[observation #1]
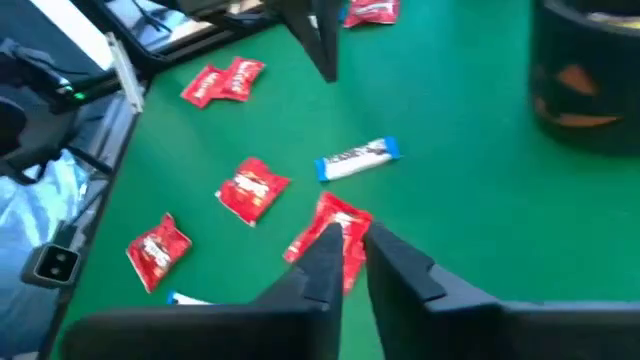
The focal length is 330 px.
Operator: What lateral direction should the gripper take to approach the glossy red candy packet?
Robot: left
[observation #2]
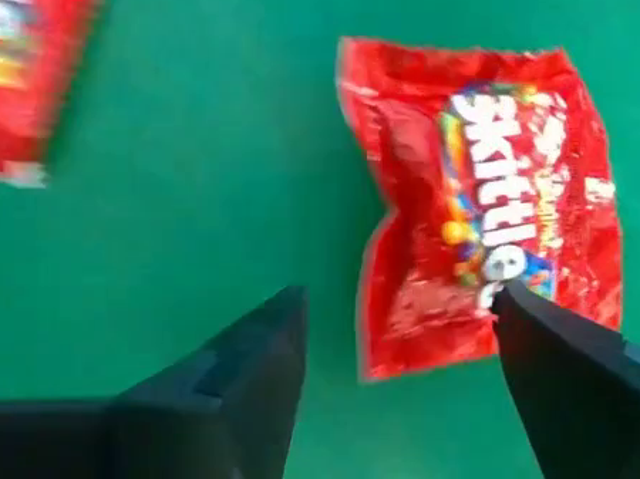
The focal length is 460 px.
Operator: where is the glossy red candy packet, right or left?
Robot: right
